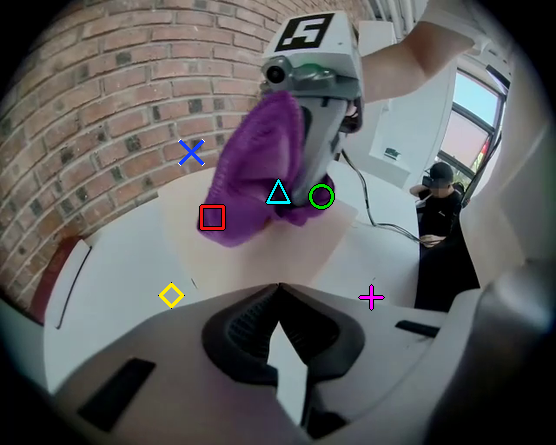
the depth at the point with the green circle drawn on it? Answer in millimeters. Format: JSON {"estimate_mm": 121}
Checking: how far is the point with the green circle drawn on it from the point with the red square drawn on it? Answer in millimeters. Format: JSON {"estimate_mm": 96}
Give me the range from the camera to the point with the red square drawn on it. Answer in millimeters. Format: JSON {"estimate_mm": 83}
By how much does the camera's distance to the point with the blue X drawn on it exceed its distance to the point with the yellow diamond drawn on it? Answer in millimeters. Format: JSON {"estimate_mm": 208}
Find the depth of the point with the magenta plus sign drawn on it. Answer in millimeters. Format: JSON {"estimate_mm": 155}
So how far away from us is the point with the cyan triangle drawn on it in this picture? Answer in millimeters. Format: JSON {"estimate_mm": 92}
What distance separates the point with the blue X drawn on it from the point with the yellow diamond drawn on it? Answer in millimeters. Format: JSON {"estimate_mm": 409}
